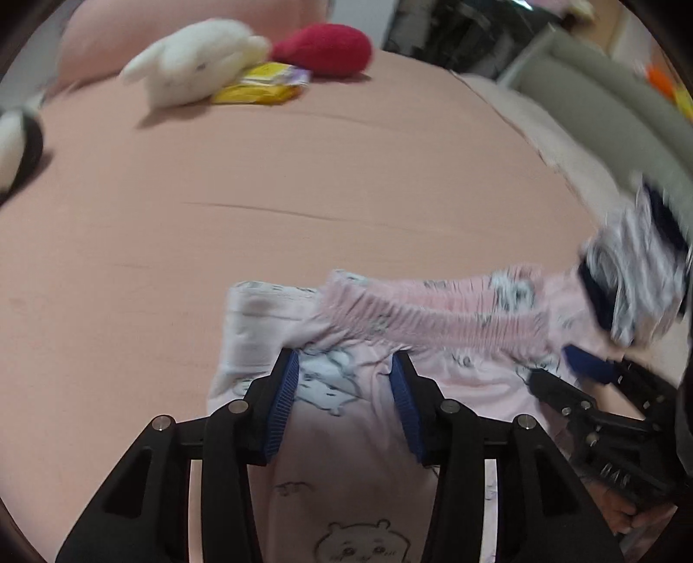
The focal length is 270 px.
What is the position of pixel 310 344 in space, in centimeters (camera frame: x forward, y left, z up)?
(12.1, 1.4, -2.7)

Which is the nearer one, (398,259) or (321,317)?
(321,317)

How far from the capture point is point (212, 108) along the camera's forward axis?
0.886ft

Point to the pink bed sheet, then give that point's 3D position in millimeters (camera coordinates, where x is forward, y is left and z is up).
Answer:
(303, 173), at (213, 31, 96)

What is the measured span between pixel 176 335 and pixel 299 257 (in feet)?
0.290

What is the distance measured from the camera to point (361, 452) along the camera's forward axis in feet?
0.330

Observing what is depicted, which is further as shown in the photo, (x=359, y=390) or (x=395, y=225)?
(x=395, y=225)

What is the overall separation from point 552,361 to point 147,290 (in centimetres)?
26.2

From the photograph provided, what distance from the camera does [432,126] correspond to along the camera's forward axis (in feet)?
1.115

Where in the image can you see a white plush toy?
[195, 61]

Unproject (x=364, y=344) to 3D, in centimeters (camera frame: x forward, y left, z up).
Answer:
(12.3, -1.1, -2.7)

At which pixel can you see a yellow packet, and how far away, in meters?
(264, 85), 0.279 meters

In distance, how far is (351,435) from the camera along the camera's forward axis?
0.104 m

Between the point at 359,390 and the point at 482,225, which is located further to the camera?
the point at 482,225

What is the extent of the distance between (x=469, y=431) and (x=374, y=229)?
0.154m

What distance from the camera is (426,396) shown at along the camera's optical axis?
0.080 meters

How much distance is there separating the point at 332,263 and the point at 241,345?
78mm

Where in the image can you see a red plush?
(325, 48)

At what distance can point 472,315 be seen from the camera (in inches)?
4.97

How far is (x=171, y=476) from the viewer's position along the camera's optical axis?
0.047 meters

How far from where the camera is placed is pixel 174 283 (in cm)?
14.0
